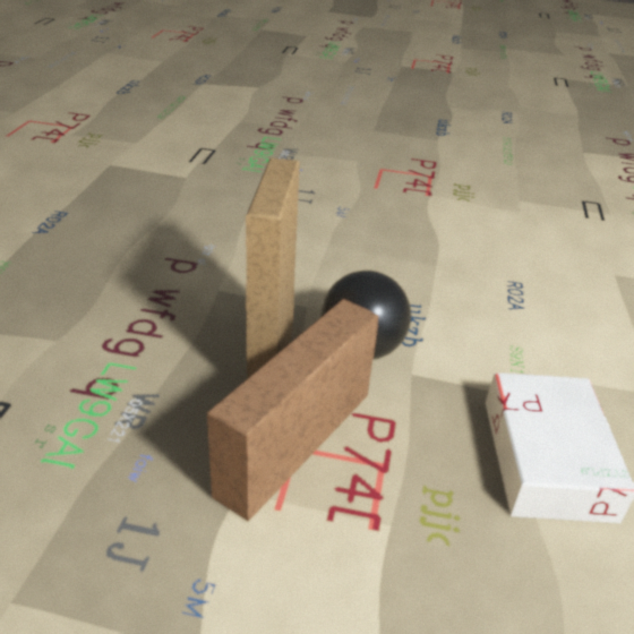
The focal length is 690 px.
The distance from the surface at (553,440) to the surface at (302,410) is 0.100 m.
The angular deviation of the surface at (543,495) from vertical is 0 deg.
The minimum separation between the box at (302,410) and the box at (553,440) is 0.053 m.
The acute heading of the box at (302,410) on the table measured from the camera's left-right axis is 55 deg.
